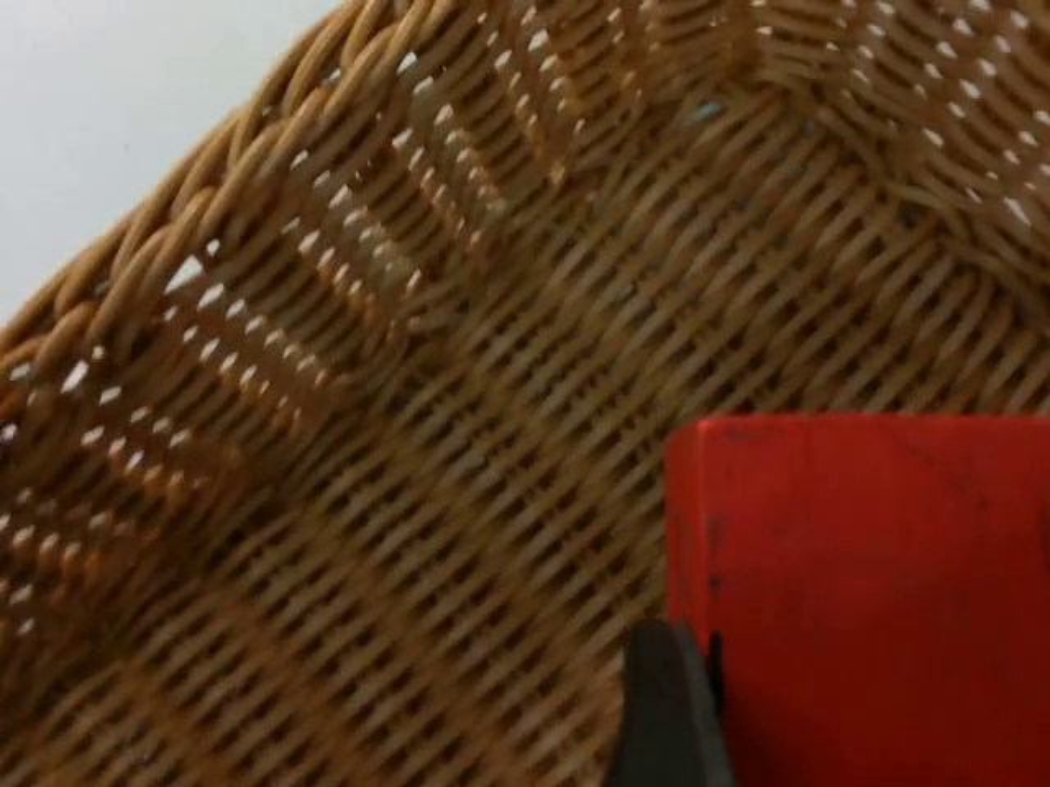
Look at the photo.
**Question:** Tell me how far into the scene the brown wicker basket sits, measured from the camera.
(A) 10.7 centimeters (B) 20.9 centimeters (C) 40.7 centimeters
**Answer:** (B) 20.9 centimeters

